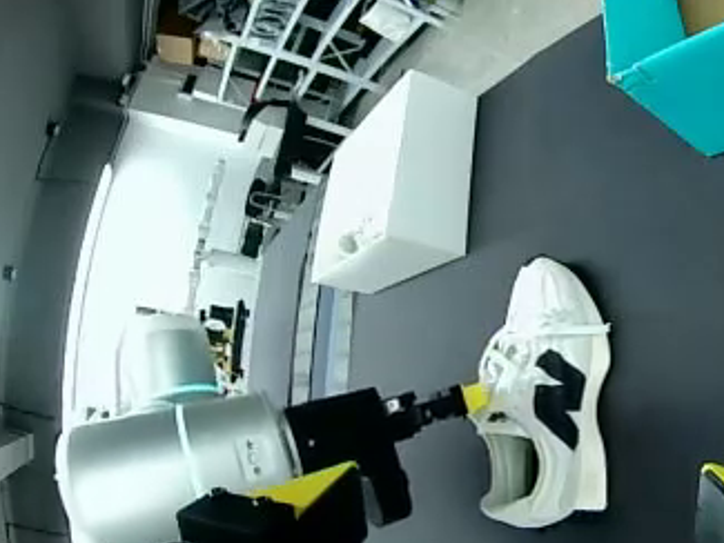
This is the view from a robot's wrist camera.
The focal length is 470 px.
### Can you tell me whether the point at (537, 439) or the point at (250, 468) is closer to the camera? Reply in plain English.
The point at (250, 468) sits closer.

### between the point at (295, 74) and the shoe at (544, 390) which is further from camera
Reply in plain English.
I'd go with the point at (295, 74).

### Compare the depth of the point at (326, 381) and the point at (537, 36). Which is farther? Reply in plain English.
Farther: the point at (537, 36)

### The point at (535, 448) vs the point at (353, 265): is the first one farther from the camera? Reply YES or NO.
NO

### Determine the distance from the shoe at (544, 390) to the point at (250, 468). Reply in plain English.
My estimate is 27.3 cm.

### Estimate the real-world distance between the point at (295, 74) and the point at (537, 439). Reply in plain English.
Just about 535.6 cm.

